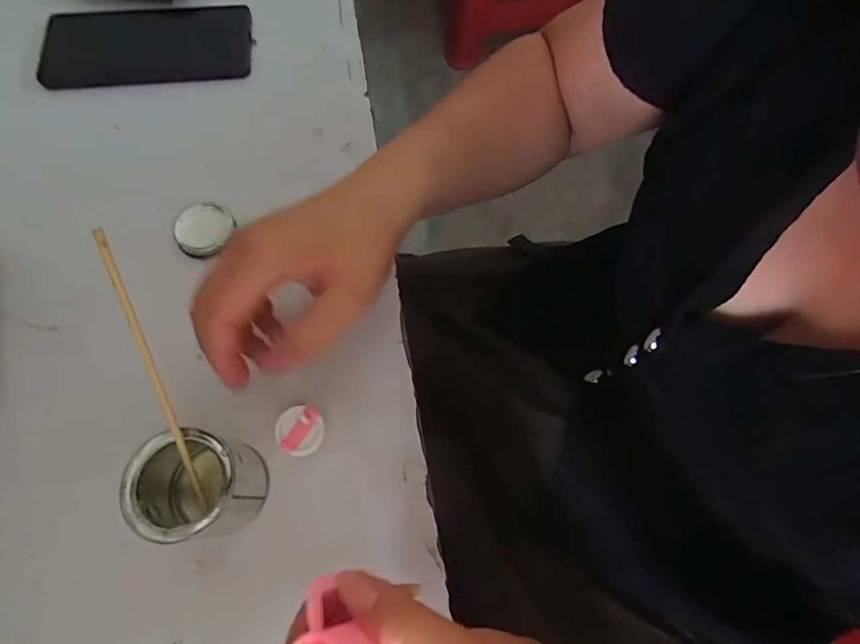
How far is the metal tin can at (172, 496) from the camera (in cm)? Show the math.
Edge pixels: (119, 485), (270, 485)
True size ≈ 8.0 cm
Size in pixels = 270 - 119 = 151 px
Focal length ≈ 490 px
Distance from the camera = focal length × true size / size in pixels = 490 × 8.0 / 151 = 26.0 cm
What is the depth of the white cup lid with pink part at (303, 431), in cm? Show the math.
Edge pixels: (299, 405), (299, 457)
True size ≈ 3.1 cm
Size in pixels = 457 - 405 = 52 px
Distance from the camera = focal length × true size / size in pixels = 490 × 3.1 / 52 = 29.2 cm
